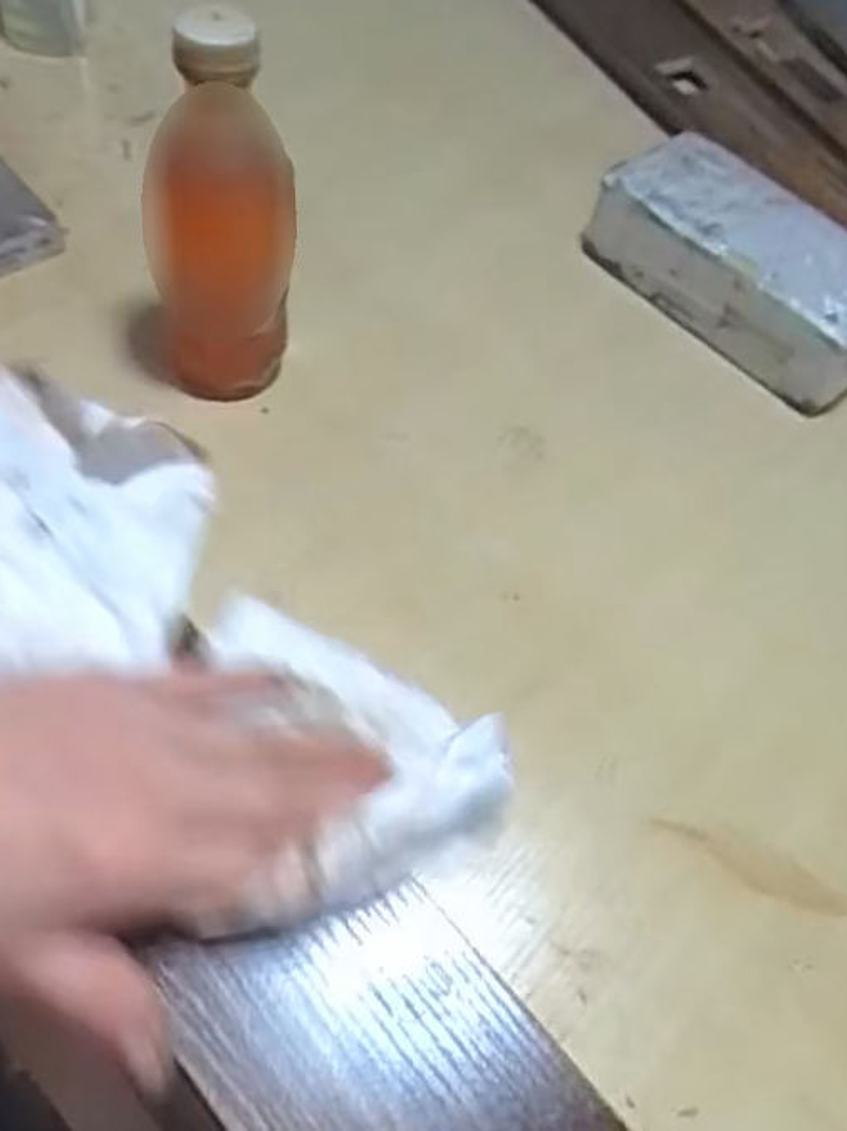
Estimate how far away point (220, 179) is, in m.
0.505
